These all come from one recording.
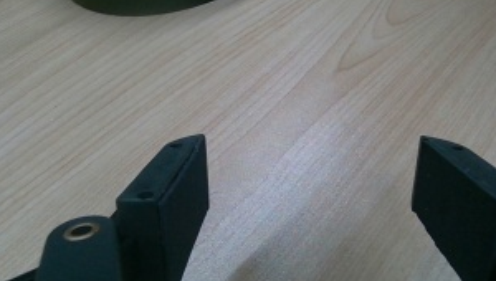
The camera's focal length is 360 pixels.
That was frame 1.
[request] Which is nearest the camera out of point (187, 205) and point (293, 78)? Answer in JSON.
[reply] {"answer": "point (187, 205)"}
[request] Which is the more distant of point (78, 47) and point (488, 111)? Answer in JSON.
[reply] {"answer": "point (78, 47)"}
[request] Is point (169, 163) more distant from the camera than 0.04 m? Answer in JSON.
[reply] {"answer": true}
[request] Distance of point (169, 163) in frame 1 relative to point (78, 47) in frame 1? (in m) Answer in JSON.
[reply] {"answer_m": 0.155}
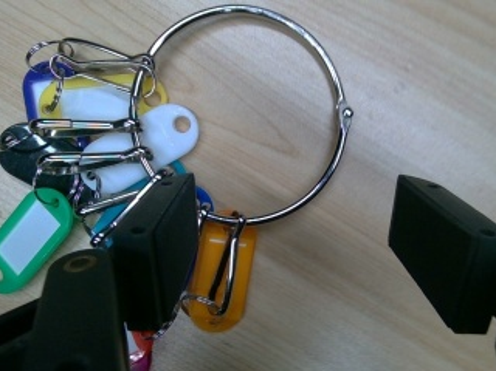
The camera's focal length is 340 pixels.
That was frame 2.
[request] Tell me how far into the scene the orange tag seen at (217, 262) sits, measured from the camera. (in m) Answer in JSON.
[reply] {"answer_m": 0.129}
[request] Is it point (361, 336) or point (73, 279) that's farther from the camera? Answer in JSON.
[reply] {"answer": "point (361, 336)"}
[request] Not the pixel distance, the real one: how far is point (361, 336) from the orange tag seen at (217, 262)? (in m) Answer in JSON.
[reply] {"answer_m": 0.066}
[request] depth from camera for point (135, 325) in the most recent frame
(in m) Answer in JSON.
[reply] {"answer_m": 0.075}
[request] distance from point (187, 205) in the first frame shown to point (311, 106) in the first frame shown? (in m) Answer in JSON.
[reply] {"answer_m": 0.089}
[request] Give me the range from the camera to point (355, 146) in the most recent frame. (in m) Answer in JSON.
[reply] {"answer_m": 0.137}
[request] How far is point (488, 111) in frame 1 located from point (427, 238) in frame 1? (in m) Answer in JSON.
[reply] {"answer_m": 0.067}
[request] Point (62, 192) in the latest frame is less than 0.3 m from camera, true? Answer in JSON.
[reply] {"answer": true}
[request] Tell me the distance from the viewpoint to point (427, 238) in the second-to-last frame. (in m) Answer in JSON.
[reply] {"answer_m": 0.114}
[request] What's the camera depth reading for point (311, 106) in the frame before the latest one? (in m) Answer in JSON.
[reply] {"answer_m": 0.157}
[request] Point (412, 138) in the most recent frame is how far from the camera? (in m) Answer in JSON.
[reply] {"answer_m": 0.137}
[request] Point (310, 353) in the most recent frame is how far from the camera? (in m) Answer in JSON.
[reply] {"answer_m": 0.133}
